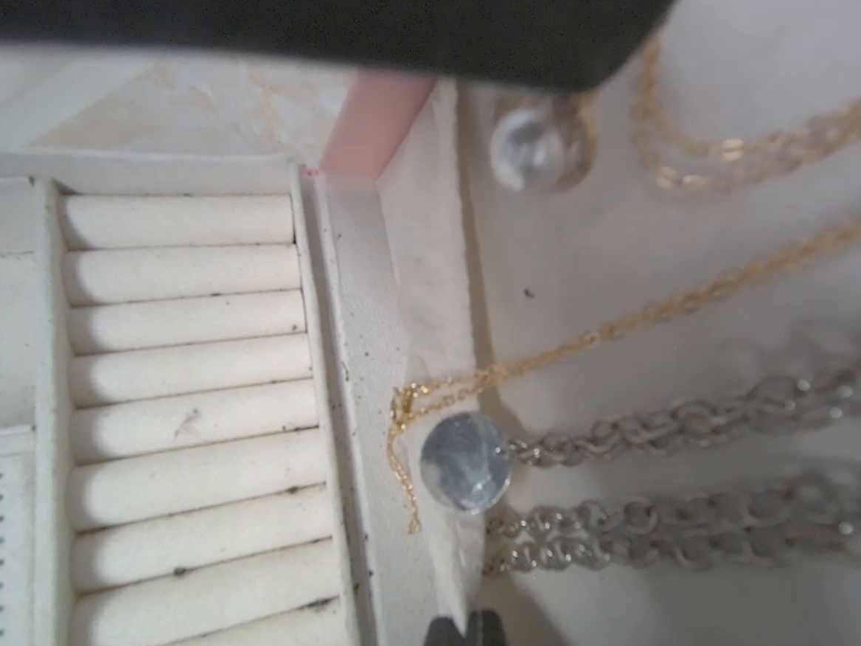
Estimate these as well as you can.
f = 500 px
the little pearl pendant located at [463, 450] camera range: 0.09 metres
